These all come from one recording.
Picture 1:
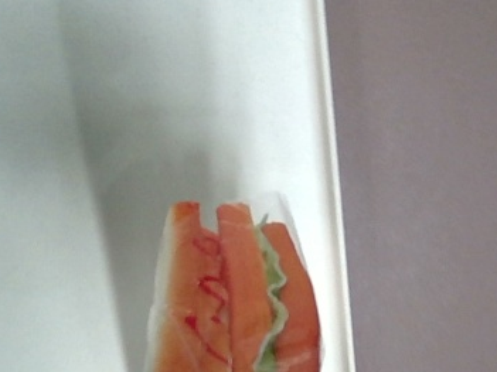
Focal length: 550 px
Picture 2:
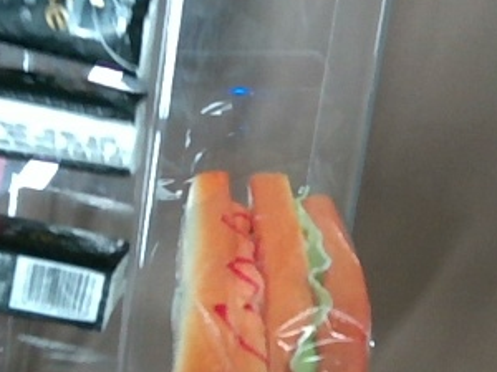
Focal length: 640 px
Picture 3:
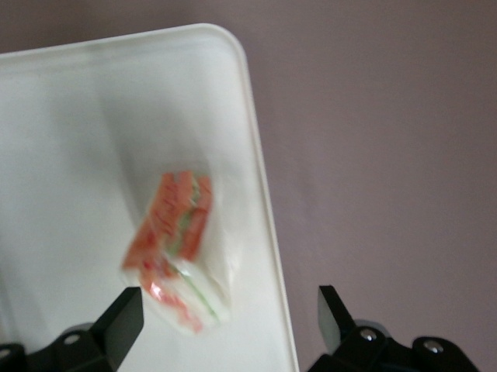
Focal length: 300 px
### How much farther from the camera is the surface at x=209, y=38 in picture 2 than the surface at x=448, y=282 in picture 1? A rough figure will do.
3 in.

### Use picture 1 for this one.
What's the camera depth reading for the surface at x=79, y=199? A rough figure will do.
11 in.

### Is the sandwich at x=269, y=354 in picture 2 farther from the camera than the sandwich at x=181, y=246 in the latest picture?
No.

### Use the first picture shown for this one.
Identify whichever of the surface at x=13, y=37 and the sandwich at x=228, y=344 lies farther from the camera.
The surface at x=13, y=37.

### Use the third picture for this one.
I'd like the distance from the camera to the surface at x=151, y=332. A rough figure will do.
11 in.

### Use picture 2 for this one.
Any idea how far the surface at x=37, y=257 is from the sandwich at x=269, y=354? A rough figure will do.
5 in.

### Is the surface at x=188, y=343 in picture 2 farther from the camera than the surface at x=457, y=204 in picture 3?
No.

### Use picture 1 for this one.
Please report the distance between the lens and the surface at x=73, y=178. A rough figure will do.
11 in.

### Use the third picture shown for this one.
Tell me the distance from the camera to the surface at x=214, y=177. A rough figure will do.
11 in.

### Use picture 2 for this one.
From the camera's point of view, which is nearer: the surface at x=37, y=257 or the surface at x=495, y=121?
The surface at x=37, y=257.

